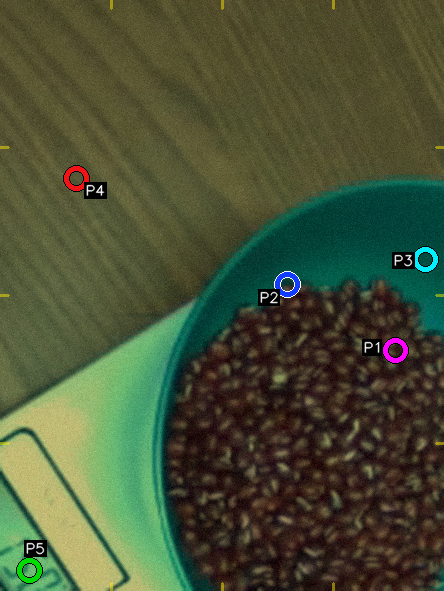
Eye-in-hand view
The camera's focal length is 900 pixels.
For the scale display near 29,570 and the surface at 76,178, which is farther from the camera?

the surface at 76,178

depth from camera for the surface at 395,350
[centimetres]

33.2 cm

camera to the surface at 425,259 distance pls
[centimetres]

32.3 cm

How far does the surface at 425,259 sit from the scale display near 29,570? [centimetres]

17.8 cm

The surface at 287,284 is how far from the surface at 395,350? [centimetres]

4.7 cm

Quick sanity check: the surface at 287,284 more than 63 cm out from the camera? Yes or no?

no

